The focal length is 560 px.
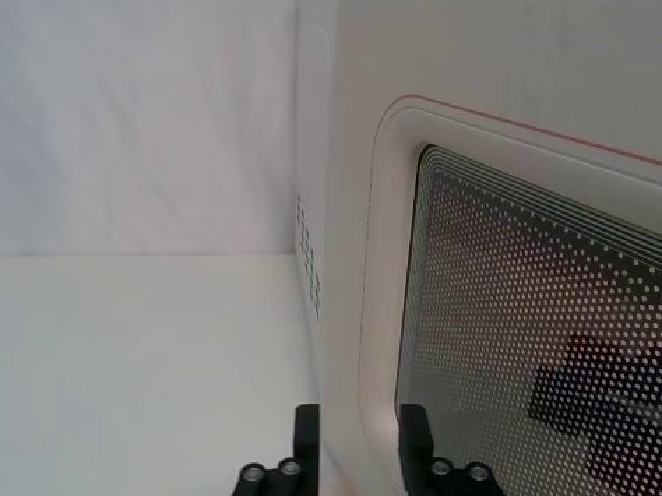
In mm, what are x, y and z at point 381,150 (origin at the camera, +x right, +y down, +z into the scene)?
(19, -37, 211)

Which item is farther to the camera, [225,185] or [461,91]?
[225,185]

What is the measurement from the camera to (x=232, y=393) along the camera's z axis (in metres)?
0.383

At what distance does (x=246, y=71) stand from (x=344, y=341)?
1.048ft

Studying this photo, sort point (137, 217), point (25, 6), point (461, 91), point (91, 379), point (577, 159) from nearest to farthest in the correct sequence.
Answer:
point (577, 159), point (461, 91), point (91, 379), point (25, 6), point (137, 217)

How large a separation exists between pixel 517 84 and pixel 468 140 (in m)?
0.026

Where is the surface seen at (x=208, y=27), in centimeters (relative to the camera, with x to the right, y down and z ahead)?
(-10.6, -19.3, 47.7)

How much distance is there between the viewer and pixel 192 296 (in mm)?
490

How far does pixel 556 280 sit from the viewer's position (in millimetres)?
149

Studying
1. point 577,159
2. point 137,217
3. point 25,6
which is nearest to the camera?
point 577,159

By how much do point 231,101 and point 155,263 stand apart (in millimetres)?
174

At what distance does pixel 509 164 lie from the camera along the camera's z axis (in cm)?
15.1

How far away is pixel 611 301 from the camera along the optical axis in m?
0.133

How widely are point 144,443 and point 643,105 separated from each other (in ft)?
1.057

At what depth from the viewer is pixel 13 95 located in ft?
1.586

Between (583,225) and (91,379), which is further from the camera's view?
(91,379)

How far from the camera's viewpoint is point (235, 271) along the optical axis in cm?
53.7

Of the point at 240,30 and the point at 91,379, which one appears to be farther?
the point at 240,30

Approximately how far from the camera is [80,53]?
1.558 ft

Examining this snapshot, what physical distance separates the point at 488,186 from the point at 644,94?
6.4 cm

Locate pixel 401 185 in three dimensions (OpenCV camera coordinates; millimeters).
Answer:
(27, -24, 213)

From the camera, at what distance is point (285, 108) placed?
515mm

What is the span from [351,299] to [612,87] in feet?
0.518
